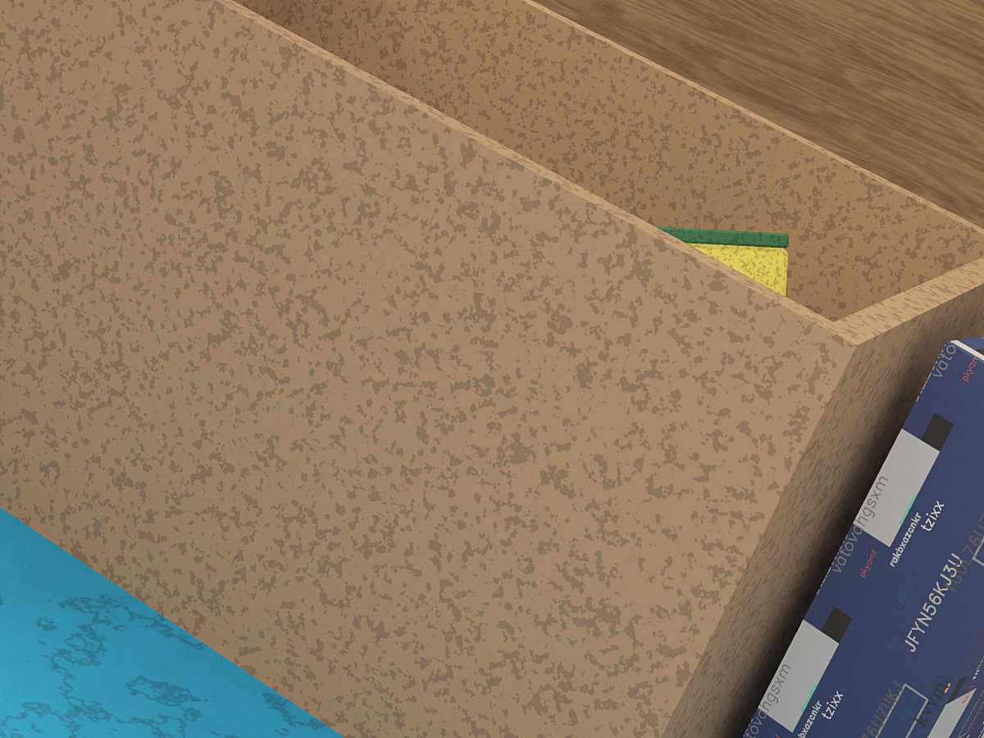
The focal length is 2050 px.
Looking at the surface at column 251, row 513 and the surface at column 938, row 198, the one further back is the surface at column 938, row 198.
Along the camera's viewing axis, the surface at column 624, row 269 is 67 centimeters out.
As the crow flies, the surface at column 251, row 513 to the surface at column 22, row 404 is 11 centimeters.
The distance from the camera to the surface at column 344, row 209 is 71 centimeters.
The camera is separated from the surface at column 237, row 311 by 74 centimeters.
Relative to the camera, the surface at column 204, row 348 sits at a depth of 75 centimeters.
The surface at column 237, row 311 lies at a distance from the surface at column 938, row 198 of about 360 centimeters.
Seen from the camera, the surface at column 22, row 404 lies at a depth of 79 centimeters.
